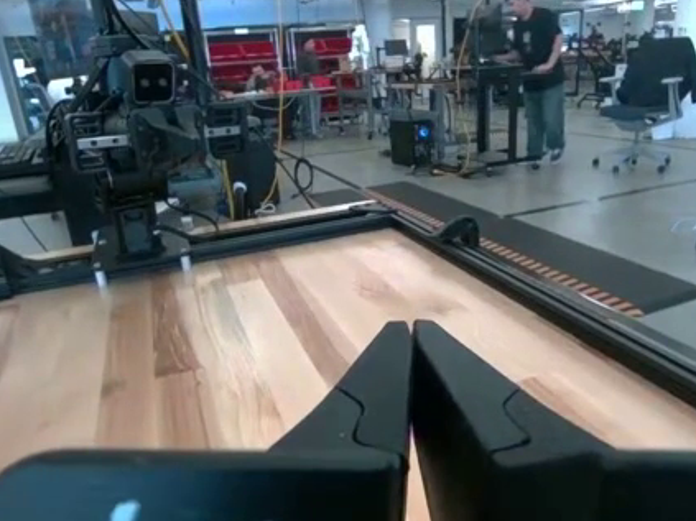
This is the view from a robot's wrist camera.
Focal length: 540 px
**For this photo, is the surface at 227,288 or the surface at 635,92 closer to the camera? Tell me briefly.**
The surface at 227,288, I think.

**Compute the depth of the surface at 423,91 in camera coordinates. (in m) Round it. Tell me briefly.**
Close to 5.2 m.

**Tell me the distance from the viewpoint to the surface at 208,354. (in m) Round it. Tell me briefly.**
0.5 m from the camera.

